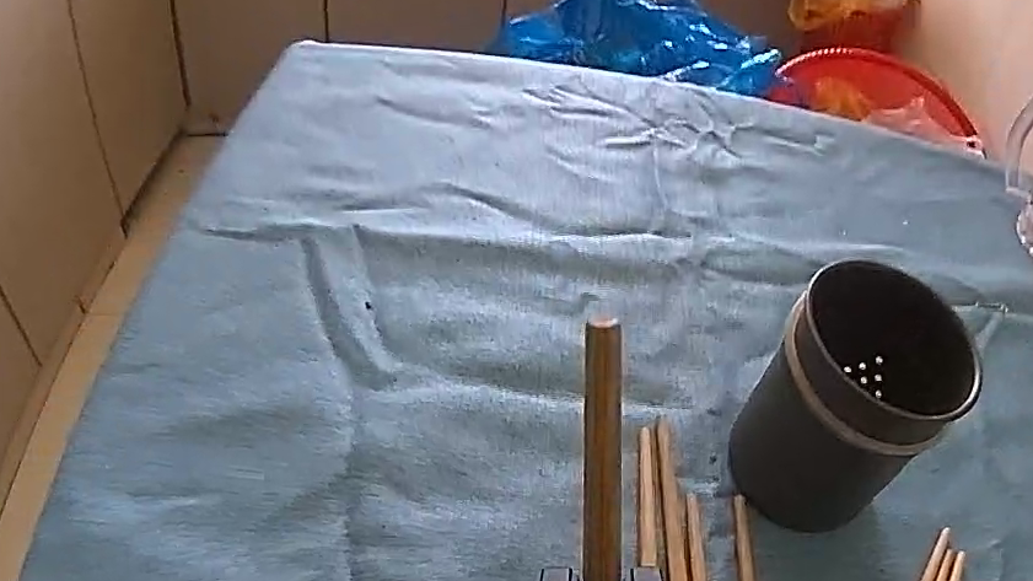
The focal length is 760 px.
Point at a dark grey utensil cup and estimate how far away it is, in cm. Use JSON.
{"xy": [854, 423], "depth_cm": 27.1}
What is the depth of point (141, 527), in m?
0.273
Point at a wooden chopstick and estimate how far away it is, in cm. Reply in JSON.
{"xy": [604, 462], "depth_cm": 11.9}
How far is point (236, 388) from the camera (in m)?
0.325
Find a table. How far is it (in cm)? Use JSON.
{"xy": [315, 362], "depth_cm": 34.2}
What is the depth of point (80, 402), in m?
1.070
